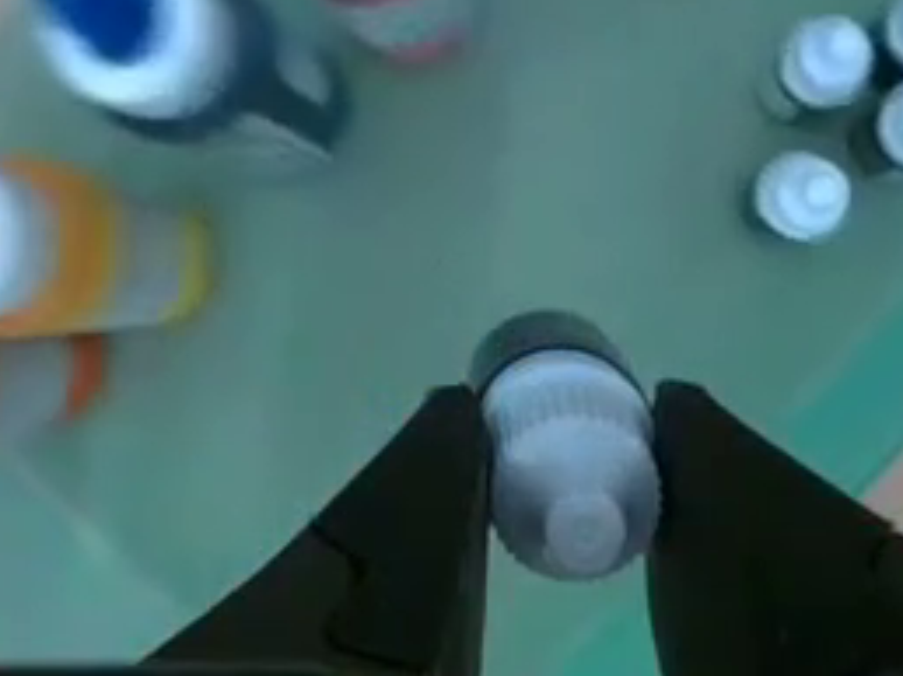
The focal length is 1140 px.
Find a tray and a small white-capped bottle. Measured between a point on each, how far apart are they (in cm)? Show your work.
Tray: pixel (547, 162), depth ≈ 27.5 cm
Small white-capped bottle: pixel (820, 75), depth ≈ 23.0 cm
Difference across the image ≈ 5.5 cm
Depth difference = 27.5 − 23.0 = 4.5 cm
Total distance = √(difference across the image² + depth difference²) = √(5.5² + 4.5²) = 7.1 cm
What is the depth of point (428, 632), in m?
0.061
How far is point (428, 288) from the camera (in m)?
0.276
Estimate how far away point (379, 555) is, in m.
0.070
